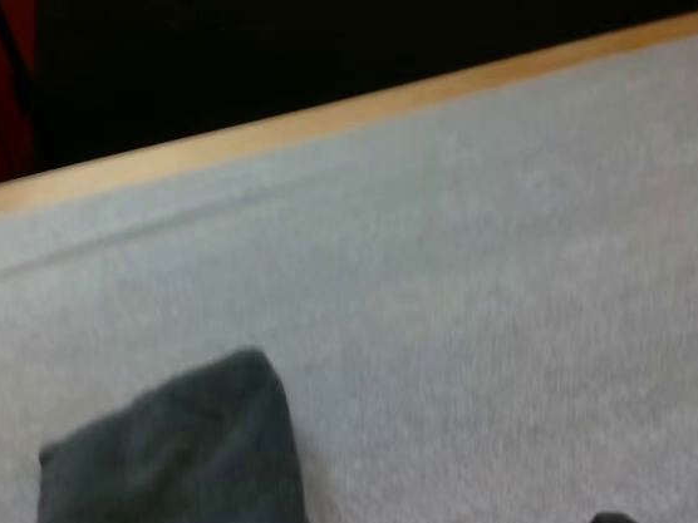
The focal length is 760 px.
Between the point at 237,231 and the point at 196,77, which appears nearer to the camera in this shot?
the point at 237,231

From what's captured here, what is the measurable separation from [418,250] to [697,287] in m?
0.174

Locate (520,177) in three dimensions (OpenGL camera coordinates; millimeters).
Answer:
(124, 61, -552)

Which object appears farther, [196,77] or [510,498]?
[196,77]

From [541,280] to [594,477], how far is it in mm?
138

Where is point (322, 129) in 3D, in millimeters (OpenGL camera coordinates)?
(-22, 106, -617)

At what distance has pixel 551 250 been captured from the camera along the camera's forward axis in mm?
498

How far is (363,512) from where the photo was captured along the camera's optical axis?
38.3cm

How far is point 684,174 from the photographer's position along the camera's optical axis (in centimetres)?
53.6

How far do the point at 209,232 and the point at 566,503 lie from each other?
301 millimetres

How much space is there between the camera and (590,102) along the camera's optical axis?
1.987 feet

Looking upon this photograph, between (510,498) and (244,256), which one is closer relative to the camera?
(510,498)

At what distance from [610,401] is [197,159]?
14.12 inches

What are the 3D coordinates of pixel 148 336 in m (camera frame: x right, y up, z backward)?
(-0.124, -0.047, -0.478)

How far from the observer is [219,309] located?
1.605 ft

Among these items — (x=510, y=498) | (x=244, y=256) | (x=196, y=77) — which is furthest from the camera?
(x=196, y=77)

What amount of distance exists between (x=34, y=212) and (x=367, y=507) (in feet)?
1.135

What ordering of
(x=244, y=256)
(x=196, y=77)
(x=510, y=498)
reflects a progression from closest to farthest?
(x=510, y=498), (x=244, y=256), (x=196, y=77)

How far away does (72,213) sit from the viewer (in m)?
0.570

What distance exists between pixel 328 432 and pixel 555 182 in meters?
0.253

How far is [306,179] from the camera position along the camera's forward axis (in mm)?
573

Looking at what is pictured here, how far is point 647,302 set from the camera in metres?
0.459

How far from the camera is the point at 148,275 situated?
0.518 m
